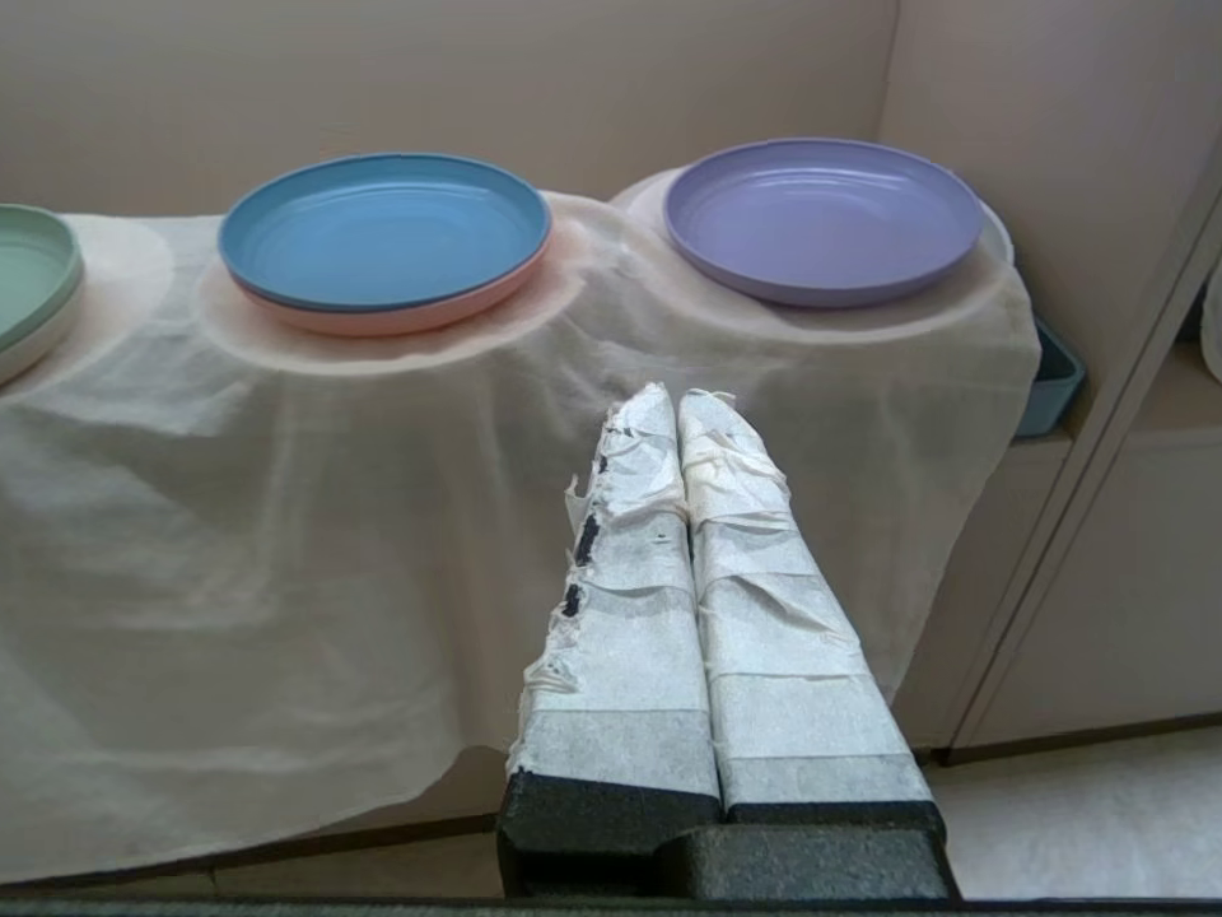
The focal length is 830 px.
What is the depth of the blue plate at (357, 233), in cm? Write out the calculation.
True size ≈ 19.4 cm
Opposite edges: (219, 241), (549, 223)
Size in the image = √((549 − 219)² + (241 − 223)²) = 330 px
Distance from the camera = focal length × true size / size in the image = 830 × 19.4 / 330 = 48.8 cm
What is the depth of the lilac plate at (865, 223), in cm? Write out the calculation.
True size ≈ 19.0 cm
Opposite edges: (667, 223), (980, 223)
Size in the image = 980 − 667 = 313 px
Distance from the camera = focal length × true size / size in the image = 830 × 19.0 / 313 = 50.4 cm
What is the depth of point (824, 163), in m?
0.584
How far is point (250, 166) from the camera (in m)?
0.663
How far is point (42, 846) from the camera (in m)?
0.417
